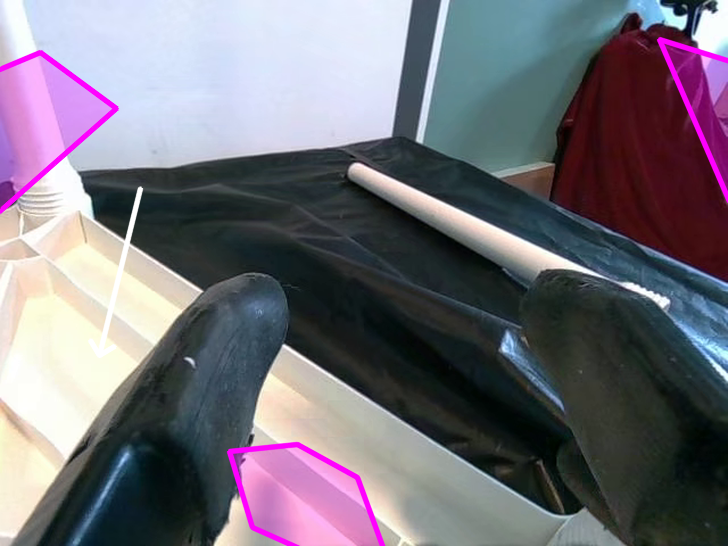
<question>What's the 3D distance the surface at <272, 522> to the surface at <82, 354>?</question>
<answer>Best guess: 15.4 cm.</answer>
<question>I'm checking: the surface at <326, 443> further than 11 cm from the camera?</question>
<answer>Yep</answer>
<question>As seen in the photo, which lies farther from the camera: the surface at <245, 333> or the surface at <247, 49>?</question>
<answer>Farther: the surface at <247, 49></answer>
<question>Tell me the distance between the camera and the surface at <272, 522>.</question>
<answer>Roughly 21.3 cm.</answer>
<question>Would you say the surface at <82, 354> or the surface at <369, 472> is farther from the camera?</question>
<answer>That would be the surface at <82, 354>.</answer>
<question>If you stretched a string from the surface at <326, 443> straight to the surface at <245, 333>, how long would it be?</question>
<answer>Straight line: 18.5 cm.</answer>
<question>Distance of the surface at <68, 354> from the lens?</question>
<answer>Depth: 27.0 cm.</answer>
